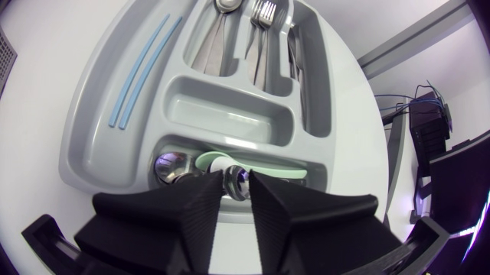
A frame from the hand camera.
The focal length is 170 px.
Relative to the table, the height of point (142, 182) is 3.5 cm.
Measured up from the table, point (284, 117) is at 3.4 cm.
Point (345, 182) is 0.0 cm above the table.
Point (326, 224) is 14.4 cm above the table.
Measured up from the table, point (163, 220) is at 13.1 cm.
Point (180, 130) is 4.1 cm above the table.
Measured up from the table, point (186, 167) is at 2.4 cm.
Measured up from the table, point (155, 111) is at 4.2 cm.
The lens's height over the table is 17.7 cm.
